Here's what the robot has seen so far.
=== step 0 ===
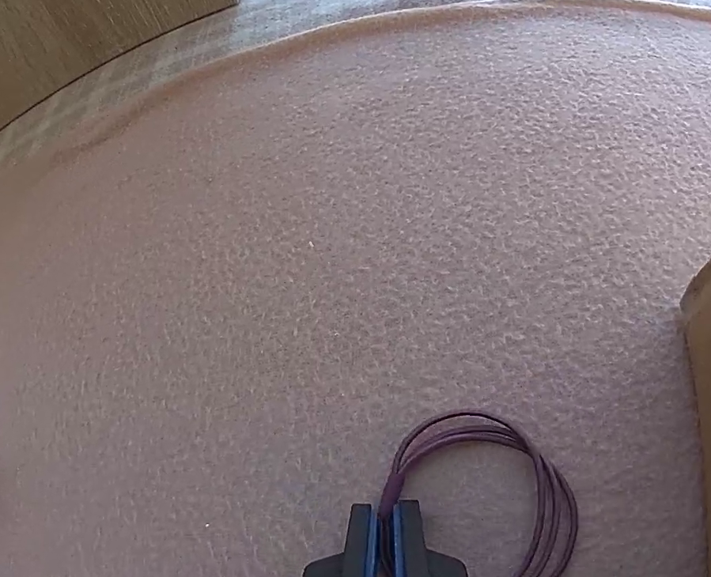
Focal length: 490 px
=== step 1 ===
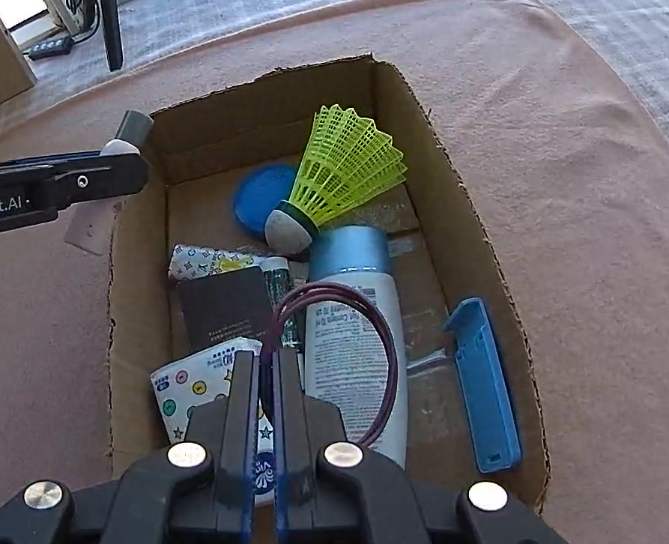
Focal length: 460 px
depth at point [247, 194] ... 27 cm
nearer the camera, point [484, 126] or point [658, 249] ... point [658, 249]
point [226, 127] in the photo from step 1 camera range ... 28 cm
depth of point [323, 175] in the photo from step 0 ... 17 cm
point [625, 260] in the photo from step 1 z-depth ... 25 cm
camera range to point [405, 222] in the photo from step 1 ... 27 cm
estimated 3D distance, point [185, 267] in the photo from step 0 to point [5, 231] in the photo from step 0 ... 15 cm
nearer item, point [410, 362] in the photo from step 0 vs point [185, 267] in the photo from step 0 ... point [410, 362] in the photo from step 0
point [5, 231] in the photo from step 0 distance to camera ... 22 cm
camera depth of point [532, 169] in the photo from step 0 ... 15 cm
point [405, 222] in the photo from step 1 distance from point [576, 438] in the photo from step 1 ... 16 cm
